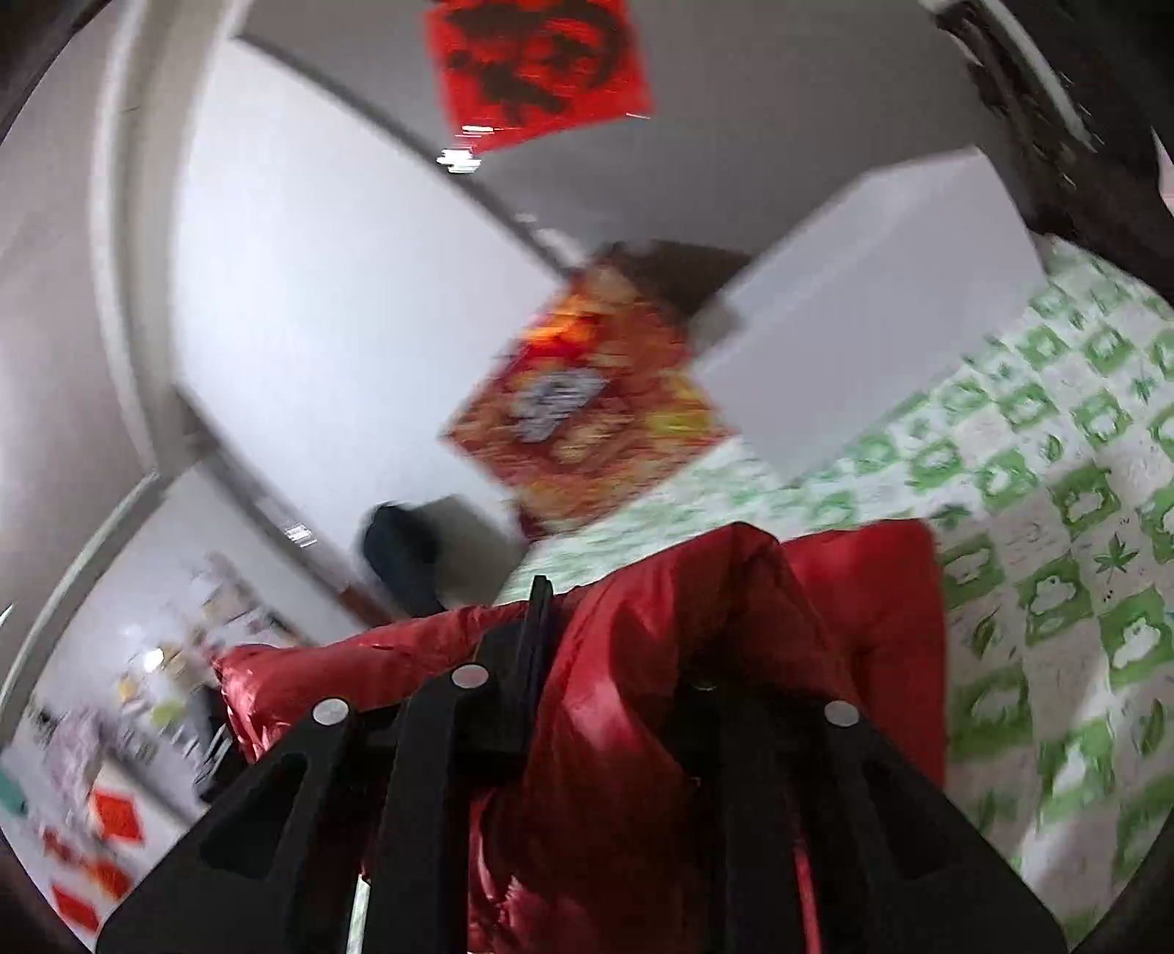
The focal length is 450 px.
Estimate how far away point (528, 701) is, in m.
0.071
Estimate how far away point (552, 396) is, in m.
0.575
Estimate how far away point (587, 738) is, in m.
0.063
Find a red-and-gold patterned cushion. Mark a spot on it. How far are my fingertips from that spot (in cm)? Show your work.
Where the fingertips would meet: pixel (589, 606), depth ≈ 12.9 cm
Red-and-gold patterned cushion: pixel (588, 419), depth ≈ 58.2 cm
Forward = object depth − fingertip depth = 58.2 − 12.9 = 45.3 cm
Right of the fingertips ≈ 0.2 cm
Down from the fingertips ≈ -11.6 cm
Total distance = √(forward² + right² + down²) = √(45.3² + 0.2² + (-11.6)²) = 46.8 cm
